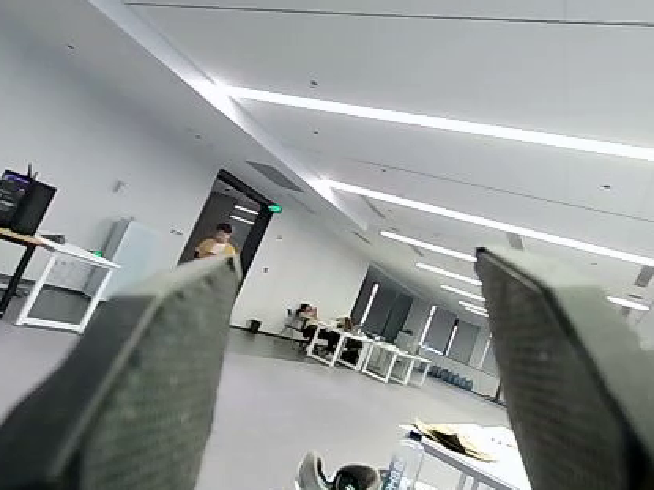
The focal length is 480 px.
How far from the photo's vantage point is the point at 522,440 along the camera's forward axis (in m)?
0.079

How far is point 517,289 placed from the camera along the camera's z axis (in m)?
0.078

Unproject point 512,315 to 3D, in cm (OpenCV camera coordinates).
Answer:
(3.1, 1.2, 7.9)

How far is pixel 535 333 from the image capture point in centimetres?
7.2

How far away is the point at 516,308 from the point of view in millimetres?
78

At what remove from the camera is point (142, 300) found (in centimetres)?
6.9

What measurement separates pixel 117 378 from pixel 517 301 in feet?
0.199

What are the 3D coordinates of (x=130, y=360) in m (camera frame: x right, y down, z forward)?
(-0.025, 0.015, 0.060)

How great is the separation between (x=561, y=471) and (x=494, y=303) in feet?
0.096

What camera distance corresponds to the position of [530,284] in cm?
7.4

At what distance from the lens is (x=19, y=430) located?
54mm

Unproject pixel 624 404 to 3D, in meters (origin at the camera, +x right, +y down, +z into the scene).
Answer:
(0.035, 0.019, 0.057)

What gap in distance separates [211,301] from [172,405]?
0.021m

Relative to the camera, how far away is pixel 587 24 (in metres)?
2.204

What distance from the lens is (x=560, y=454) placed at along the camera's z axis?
0.224 feet
